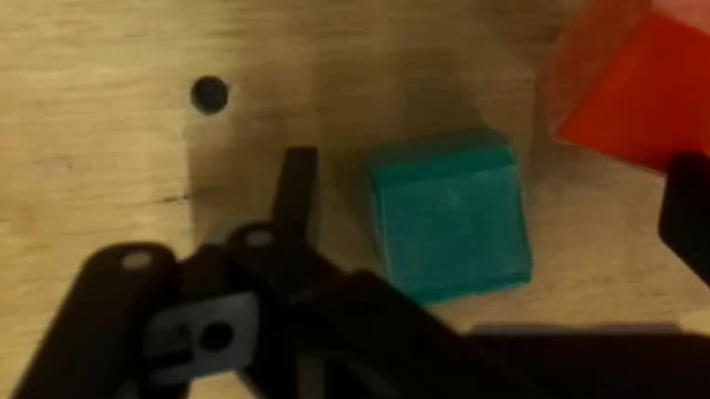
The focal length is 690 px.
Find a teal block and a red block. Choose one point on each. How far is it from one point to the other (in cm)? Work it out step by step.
Teal block: pixel (452, 226), depth ≈ 14.5 cm
Red block: pixel (676, 67), depth ≈ 13.0 cm
Gap in the image plane ≈ 5.2 cm
Depth gap = 14.5 - 13.0 = 1.5 cm
Straight-line distance = √(gap in the image plane² + depth gap²) = √(5.2² + 1.5²) = 5.4 cm
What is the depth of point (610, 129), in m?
0.139
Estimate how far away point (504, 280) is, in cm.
14.8
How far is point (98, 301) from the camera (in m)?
0.097
